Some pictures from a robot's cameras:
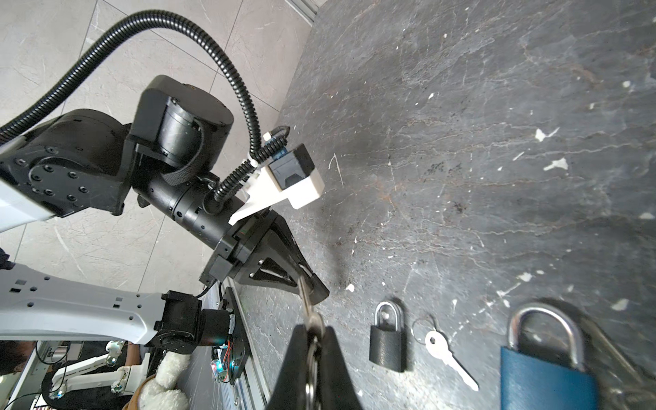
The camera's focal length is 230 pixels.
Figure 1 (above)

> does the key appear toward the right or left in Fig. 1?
right
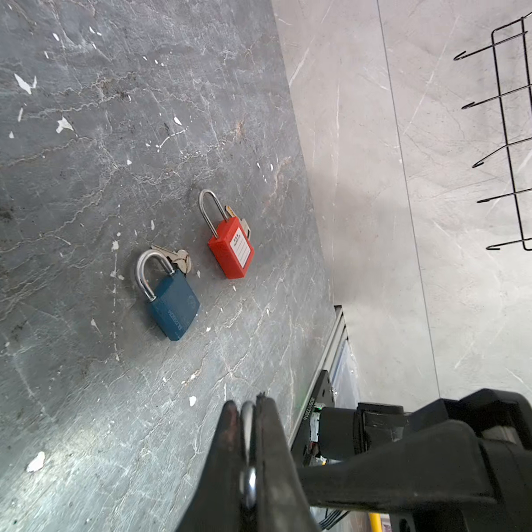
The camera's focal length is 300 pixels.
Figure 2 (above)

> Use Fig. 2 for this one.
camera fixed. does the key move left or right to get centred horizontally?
right
